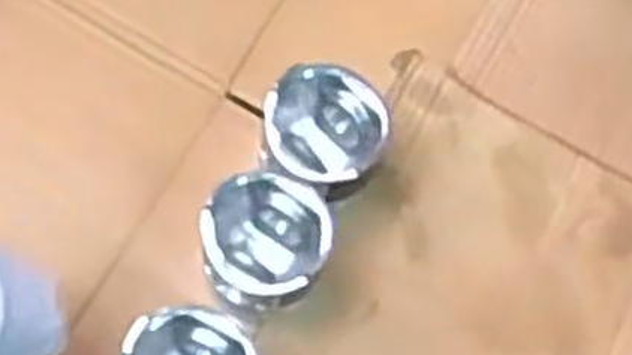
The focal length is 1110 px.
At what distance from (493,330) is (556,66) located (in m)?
0.208

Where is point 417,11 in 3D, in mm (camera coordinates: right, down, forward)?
(75, -125, 860)

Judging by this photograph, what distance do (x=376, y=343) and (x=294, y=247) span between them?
87mm

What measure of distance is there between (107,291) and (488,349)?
10.49 inches

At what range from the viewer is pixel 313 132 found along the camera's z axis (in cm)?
80.1

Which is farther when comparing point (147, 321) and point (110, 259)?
point (110, 259)

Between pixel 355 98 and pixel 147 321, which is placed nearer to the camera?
pixel 147 321

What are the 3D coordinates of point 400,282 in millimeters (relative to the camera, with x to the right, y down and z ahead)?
(58, 73, 776)

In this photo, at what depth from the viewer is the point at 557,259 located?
31.94 inches

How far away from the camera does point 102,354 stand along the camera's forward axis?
2.451 feet

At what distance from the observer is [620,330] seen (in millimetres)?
796

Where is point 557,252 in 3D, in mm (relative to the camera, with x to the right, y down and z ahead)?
(171, 54, 814)

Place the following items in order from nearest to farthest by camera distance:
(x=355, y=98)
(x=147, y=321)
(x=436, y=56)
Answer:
1. (x=147, y=321)
2. (x=355, y=98)
3. (x=436, y=56)

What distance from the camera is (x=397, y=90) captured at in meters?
0.828

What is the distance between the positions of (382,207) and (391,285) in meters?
0.056

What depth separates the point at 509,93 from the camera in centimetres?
84.3

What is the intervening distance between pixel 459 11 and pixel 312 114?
0.515 ft

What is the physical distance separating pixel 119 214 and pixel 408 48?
25.2 cm

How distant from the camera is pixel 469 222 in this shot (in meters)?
0.805

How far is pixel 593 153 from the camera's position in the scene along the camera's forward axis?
83.8 cm

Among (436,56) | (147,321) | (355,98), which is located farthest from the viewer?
(436,56)

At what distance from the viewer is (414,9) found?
86.0 centimetres
